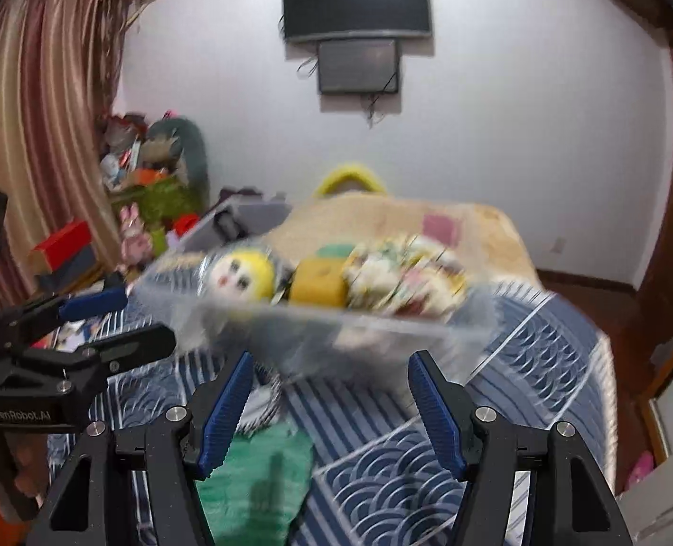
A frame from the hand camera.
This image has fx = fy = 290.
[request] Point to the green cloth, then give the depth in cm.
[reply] [252, 501], 11.6 cm
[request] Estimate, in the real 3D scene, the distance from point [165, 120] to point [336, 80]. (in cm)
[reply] 109.9 cm.
